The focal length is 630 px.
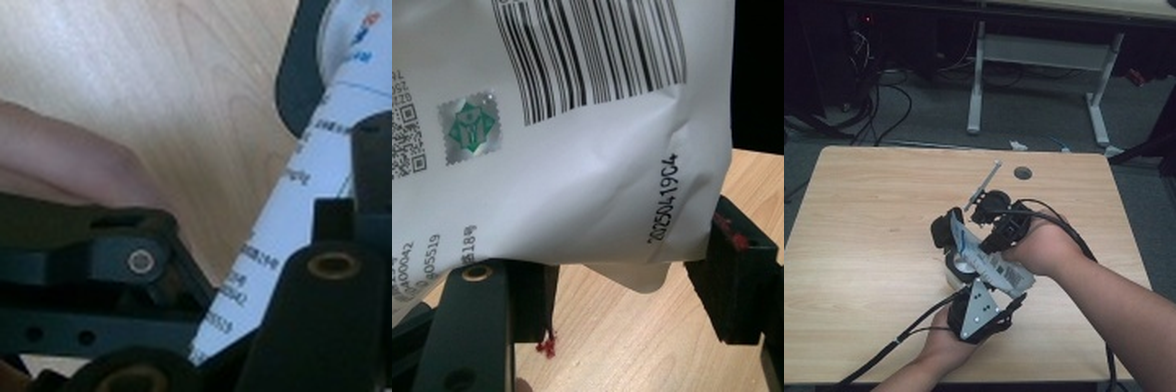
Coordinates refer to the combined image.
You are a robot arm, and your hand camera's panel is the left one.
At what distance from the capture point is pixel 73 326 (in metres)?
0.140

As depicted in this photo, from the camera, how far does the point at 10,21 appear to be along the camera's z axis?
0.969ft

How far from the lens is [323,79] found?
0.184 metres

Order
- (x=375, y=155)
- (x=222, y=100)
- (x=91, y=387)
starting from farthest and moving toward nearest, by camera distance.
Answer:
(x=222, y=100)
(x=375, y=155)
(x=91, y=387)

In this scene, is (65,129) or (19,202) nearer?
(19,202)

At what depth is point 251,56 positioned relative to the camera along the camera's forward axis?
27.0cm

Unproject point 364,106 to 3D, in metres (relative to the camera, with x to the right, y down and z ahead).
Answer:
(0.035, -0.019, 0.127)

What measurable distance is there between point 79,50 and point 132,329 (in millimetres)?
178

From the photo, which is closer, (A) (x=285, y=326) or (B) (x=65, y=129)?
(A) (x=285, y=326)

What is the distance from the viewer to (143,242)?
13.4cm

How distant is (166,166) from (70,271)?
151 millimetres

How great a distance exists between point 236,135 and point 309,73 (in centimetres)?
9.1

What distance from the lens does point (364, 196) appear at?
77 millimetres

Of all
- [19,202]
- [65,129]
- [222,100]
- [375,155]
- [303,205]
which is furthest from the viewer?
[222,100]

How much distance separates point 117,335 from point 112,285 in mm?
10

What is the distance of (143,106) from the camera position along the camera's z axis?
28.3 centimetres

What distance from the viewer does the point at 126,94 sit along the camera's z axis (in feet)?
0.934

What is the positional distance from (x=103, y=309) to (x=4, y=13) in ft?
0.643

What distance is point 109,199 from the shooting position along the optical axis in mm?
178

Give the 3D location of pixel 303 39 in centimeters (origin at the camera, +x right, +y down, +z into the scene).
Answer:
(3.2, -4.7, 18.4)

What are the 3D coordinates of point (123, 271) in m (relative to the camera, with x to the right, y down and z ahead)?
(-0.013, 0.015, 0.136)

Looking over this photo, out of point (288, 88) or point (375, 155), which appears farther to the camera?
point (288, 88)

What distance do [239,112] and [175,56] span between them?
3.6 cm
